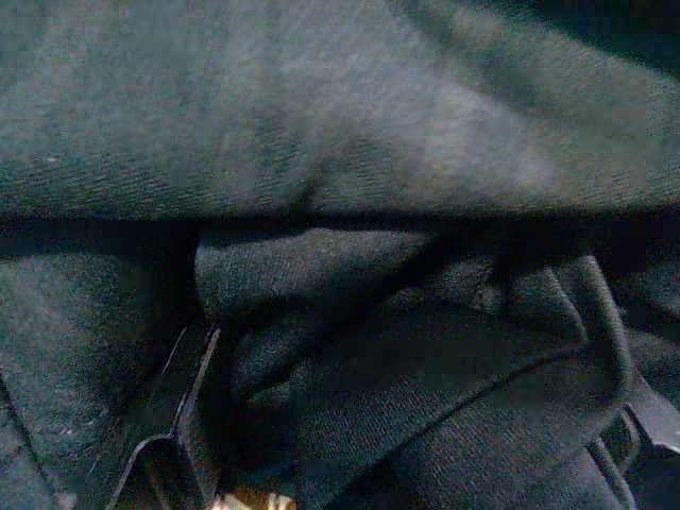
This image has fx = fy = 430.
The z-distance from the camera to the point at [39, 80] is 55 millimetres.
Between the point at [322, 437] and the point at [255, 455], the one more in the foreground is the point at [322, 437].
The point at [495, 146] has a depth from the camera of 58 millimetres.
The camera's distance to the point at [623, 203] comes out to 61 millimetres.
